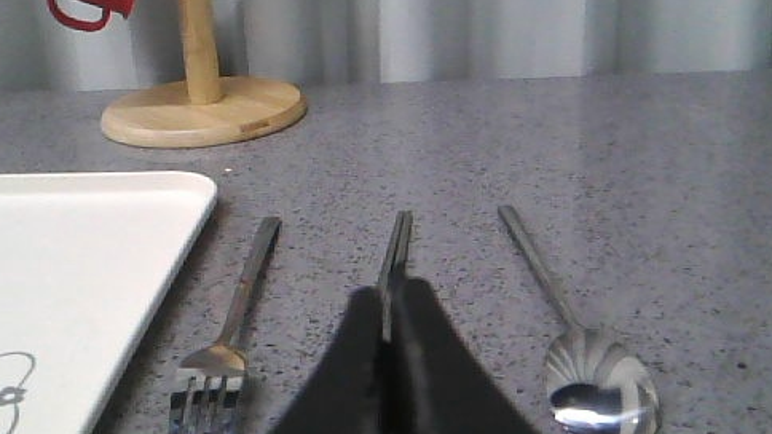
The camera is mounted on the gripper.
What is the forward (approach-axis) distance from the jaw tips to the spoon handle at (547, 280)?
20.0 centimetres
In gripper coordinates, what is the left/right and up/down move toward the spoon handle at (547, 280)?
7.0 centimetres to the right / 11.2 centimetres down
